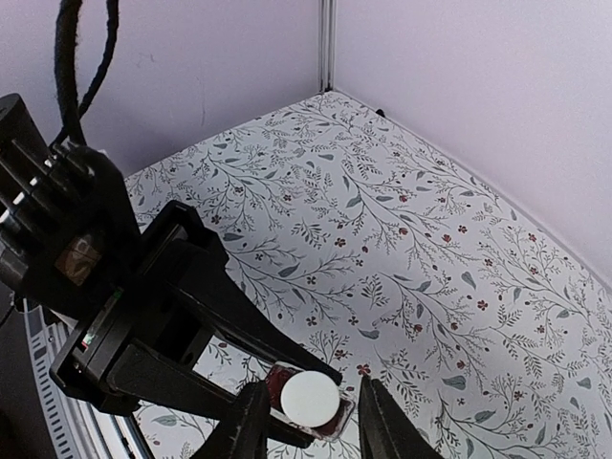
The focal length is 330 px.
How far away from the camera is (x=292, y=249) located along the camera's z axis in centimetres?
48.8

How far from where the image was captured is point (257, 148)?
2.137 feet

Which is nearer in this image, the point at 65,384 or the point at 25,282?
the point at 25,282

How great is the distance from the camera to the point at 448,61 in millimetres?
534

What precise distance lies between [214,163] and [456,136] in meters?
0.50

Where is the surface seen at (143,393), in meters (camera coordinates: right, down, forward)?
(-0.059, 0.060, 0.097)

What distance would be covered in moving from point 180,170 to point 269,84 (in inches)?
12.83

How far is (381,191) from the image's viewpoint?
1.855 ft

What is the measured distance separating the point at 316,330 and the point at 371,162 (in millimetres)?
355

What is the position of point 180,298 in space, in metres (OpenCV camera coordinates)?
(-0.049, 0.028, 0.118)

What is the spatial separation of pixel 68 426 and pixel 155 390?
39.0 centimetres

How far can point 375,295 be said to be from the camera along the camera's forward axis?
435 mm

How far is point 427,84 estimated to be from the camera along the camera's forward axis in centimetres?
60.4

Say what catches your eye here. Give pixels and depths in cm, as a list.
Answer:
- cap [311, 398]: 7.5 cm

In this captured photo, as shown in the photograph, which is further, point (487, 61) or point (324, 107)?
point (324, 107)

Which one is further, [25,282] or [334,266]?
[334,266]

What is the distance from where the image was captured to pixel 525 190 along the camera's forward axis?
0.53 metres

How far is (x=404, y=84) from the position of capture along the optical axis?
65.4cm
